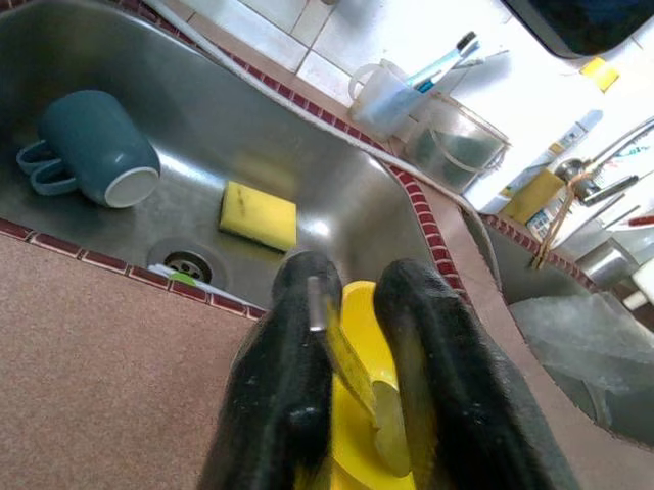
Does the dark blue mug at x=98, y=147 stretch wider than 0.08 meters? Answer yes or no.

Yes.

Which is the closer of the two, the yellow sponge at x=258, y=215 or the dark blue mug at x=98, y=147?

Closer: the dark blue mug

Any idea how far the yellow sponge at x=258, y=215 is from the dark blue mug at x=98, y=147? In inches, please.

I'd say 7 inches.

